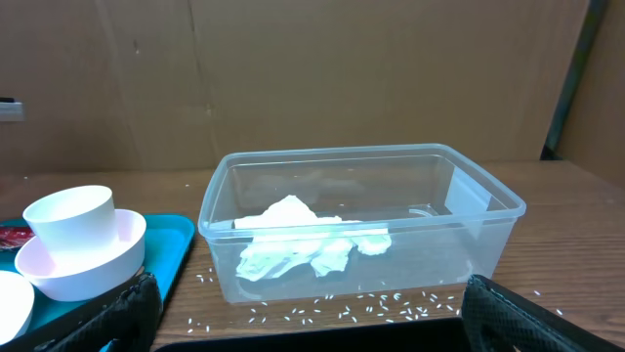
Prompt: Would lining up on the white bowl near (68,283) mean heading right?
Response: No

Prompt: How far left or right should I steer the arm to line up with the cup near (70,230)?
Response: Around 23.7cm left.

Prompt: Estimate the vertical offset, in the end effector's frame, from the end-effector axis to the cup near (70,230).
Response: Go 10.7cm down.

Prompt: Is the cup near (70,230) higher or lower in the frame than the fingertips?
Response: The cup near (70,230) is higher in the frame.

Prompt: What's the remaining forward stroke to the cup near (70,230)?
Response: 18.6cm or so.

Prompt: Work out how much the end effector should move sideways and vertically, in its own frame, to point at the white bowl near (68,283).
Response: Move the gripper 22.7cm left and 14.4cm down.

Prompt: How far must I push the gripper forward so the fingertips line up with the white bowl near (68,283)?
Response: 15.2cm or so.

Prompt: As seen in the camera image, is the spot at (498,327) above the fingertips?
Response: No.

